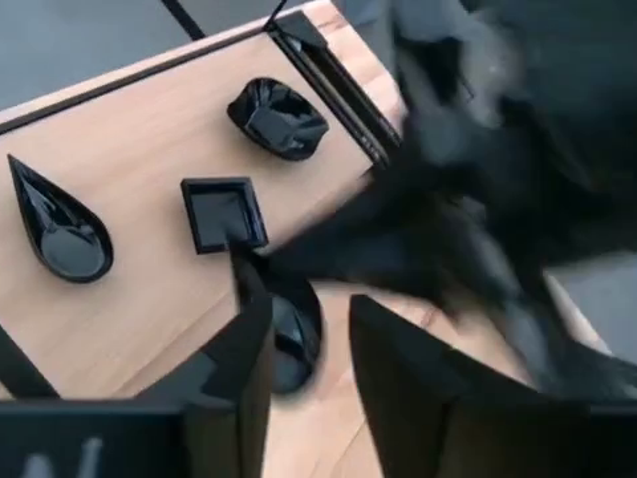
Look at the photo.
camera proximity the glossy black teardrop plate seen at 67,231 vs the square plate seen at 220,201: The glossy black teardrop plate
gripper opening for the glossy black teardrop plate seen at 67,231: 4.1 centimetres
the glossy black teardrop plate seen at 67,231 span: 8.4 centimetres
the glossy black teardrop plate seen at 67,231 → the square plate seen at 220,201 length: 12.2 centimetres
